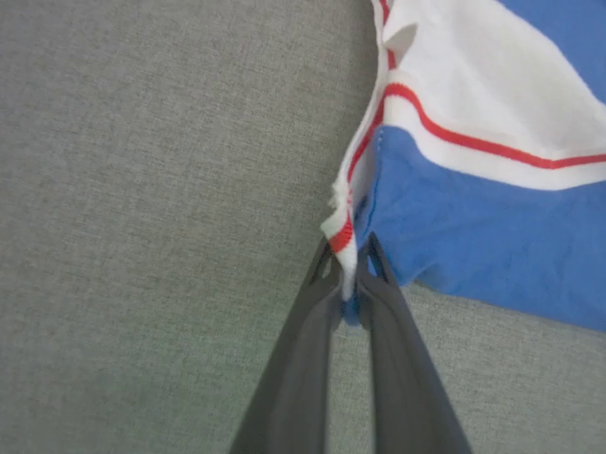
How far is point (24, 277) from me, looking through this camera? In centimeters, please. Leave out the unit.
12.8
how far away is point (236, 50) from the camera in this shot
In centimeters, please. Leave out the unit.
14.5
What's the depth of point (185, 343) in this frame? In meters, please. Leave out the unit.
0.130
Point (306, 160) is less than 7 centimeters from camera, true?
no
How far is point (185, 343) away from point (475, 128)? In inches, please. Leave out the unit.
6.3
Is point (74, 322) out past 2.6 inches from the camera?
yes
